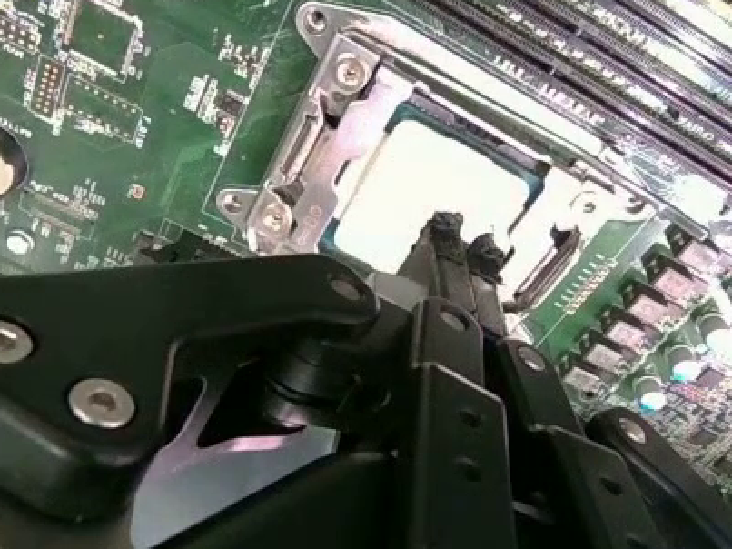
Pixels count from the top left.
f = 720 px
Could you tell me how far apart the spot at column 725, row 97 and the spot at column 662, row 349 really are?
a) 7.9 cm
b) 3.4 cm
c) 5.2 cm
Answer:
a
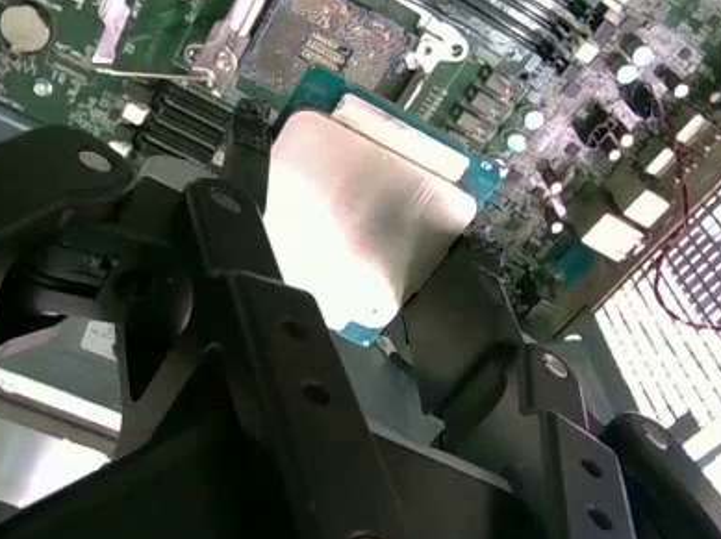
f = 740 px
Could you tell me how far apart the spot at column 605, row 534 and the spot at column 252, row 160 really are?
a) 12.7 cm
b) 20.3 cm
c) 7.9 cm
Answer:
c
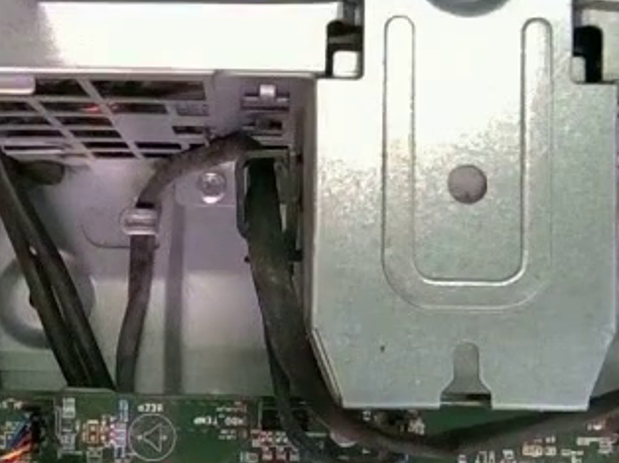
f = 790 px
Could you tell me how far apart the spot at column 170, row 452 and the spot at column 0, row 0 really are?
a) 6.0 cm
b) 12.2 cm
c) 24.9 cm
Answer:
b
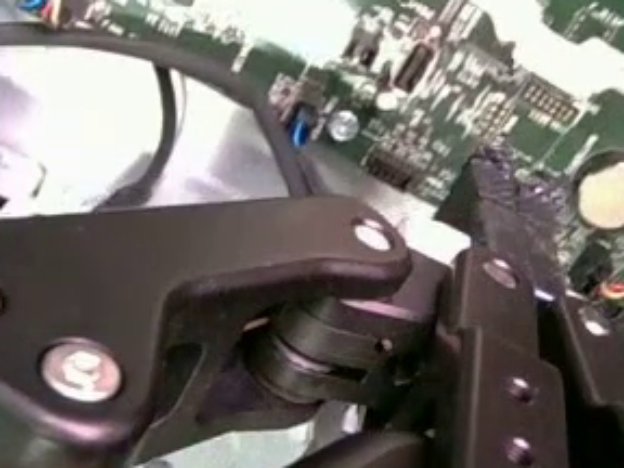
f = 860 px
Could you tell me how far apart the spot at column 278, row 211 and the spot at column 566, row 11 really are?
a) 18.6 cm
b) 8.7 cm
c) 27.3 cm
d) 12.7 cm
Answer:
d
